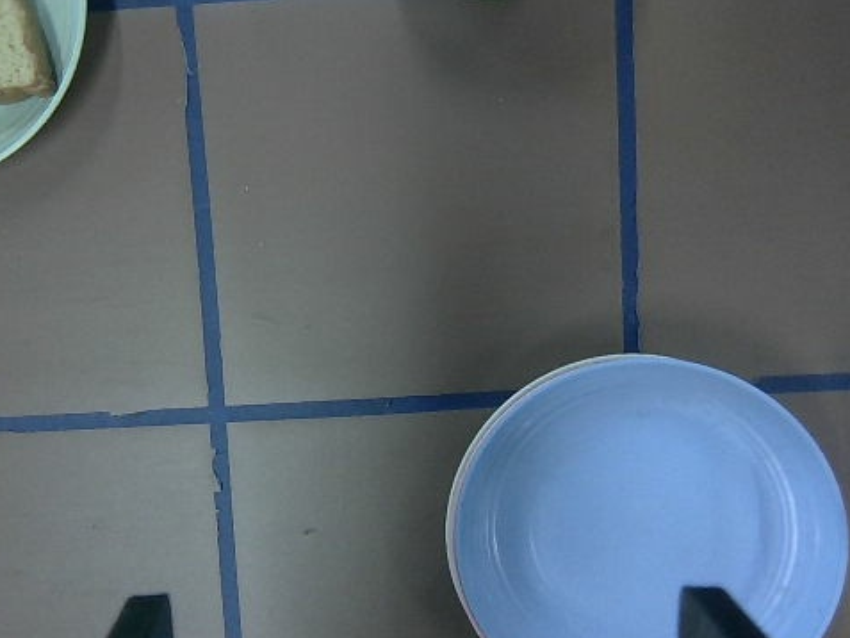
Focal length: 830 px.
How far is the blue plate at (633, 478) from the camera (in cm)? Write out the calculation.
Real span ≈ 20.8 cm
Edges: (472, 622), (816, 445)
Apparent span = √((816 - 472)² + (622 - 445)²) = 387 px
Depth = focal length × real span / apparent span = 830 × 20.8 / 387 = 44.6 cm
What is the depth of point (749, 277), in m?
0.470
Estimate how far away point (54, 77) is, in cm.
46.8
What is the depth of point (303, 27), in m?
0.469
